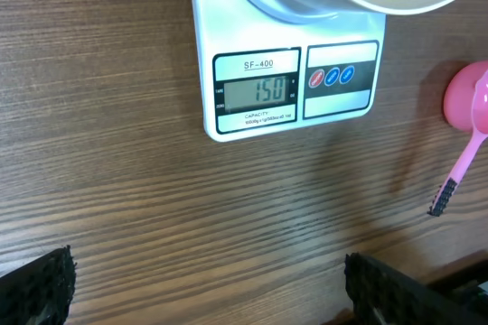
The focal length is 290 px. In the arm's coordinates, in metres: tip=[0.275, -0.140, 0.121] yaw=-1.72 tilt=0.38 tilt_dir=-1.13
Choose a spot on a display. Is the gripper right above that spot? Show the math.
Display: at (258, 91)
Spot straight below the gripper: (159, 166)
Offset right in the picture ≈ 0.070 m
Offset up in the picture ≈ 0.055 m
Picture right, in the arm's axes = (cos(yaw), sin(yaw)) = (cos(-1.72), sin(-1.72)) = (-0.149, -0.989)
Picture up, in the arm's axes = (-sin(yaw), cos(yaw)) = (0.989, -0.149)
Move = offset right × picture right + offset up × picture up = 0.070 × (-0.149, -0.989) + 0.055 × (0.989, -0.149) = (0.044, -0.077) m
Target = tip + move = (0.275, -0.140) + (0.044, -0.077) = (0.319, -0.217) m
Distance to move = √(0.044² + (-0.077)²) = 0.089 m
Lined up (within 0.02 m)? 0.089 ≥ 0.02, so no
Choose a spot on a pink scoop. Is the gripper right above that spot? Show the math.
Pink scoop: at (481, 118)
Spot straight below the gripper: (159, 166)
Offset right in the picture ≈ 0.328 m
Offset up in the picture ≈ 0.030 m
Picture right, in the arm's axes = (cos(yaw), sin(yaw)) = (cos(-1.72), sin(-1.72)) = (-0.149, -0.989)
Picture up, in the arm's axes = (-sin(yaw), cos(yaw)) = (0.989, -0.149)
Move = offset right × picture right + offset up × picture up = 0.328 × (-0.149, -0.989) + 0.030 × (0.989, -0.149) = (-0.019, -0.329) m
Target = tip + move = (0.275, -0.140) + (-0.019, -0.329) = (0.256, -0.469) m
Distance to move = √((-0.019)² + (-0.329)²) = 0.330 m
Lined up (within 0.02 m)? 0.330 ≥ 0.02, so no
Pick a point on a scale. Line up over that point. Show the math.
Scale: at (290, 57)
Spot straight below the gripper: (159, 166)
Offset right in the picture ≈ 0.092 m
Offset up in the picture ≈ 0.079 m
Picture right, in the arm's axes = (cos(yaw), sin(yaw)) = (cos(-1.72), sin(-1.72)) = (-0.149, -0.989)
Picture up, in the arm's axes = (-sin(yaw), cos(yaw)) = (0.989, -0.149)
Move = offset right × picture right + offset up × picture up = 0.092 × (-0.149, -0.989) + 0.079 × (0.989, -0.149) = (0.064, -0.103) m
Target = tip + move = (0.275, -0.140) + (0.064, -0.103) = (0.339, -0.243) m
Distance to move = √(0.064² + (-0.103)²) = 0.121 m
Lined up to begin with (within 0.02 m)? 0.121 ≥ 0.02, so no
